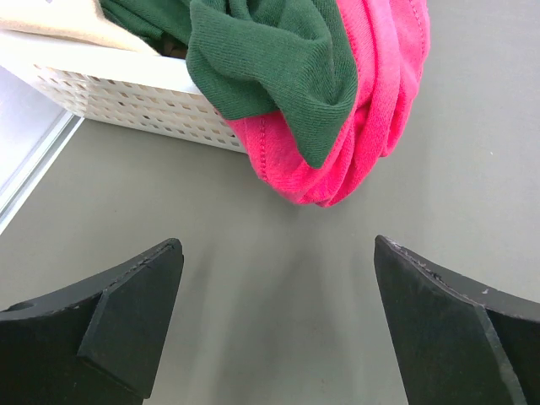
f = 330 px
Input: Which way should I slide the picture under the crop box to centre the white slatted basket located at 116,101, right or left?
Output: Right
Input: Which side of the image has the pale tan garment located at 76,20 in it, right or left?
Output: Left
Input: If air were blown at the white slatted basket located at 116,101 from the photo's middle outward, which way would the white slatted basket located at 116,101 be pushed, left or right?
Output: Left
